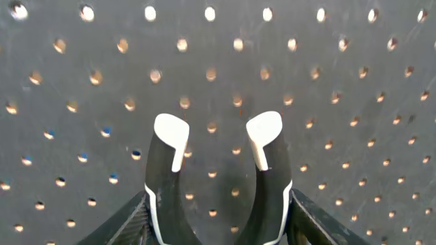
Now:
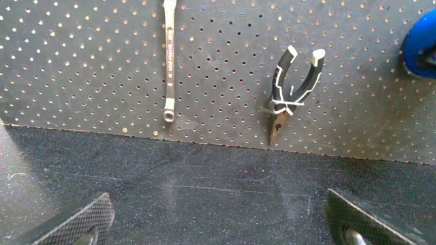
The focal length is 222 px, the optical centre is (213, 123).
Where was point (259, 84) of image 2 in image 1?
out of view
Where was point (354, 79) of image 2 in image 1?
out of view
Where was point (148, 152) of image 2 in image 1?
out of view
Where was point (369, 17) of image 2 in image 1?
[375, 142]
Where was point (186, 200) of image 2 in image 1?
out of view
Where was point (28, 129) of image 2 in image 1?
out of view
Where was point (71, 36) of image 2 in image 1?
out of view
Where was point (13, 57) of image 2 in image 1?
out of view
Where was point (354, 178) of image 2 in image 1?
out of view
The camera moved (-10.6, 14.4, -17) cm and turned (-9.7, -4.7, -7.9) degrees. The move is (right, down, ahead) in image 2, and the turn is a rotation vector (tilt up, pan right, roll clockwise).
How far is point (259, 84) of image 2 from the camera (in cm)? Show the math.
In image 1: out of view, so can't triangulate
Estimated depth ≈ 33.2 cm
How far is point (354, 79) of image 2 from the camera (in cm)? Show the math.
In image 1: out of view, so can't triangulate
Estimated depth ≈ 32.5 cm
